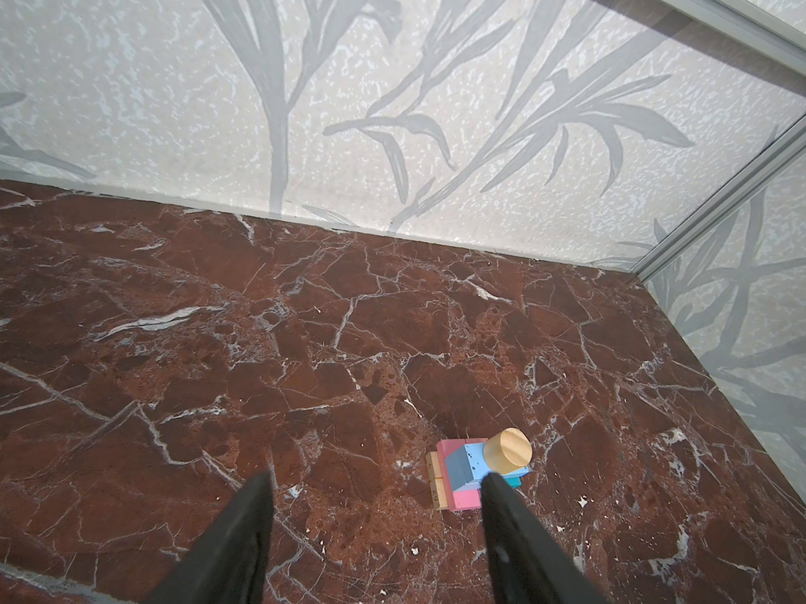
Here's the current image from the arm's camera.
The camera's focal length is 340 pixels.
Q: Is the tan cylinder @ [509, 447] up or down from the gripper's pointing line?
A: Down
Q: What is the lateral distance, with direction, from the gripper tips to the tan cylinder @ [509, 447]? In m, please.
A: Right 0.112 m
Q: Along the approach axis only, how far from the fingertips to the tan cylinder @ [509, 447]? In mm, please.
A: 144 mm
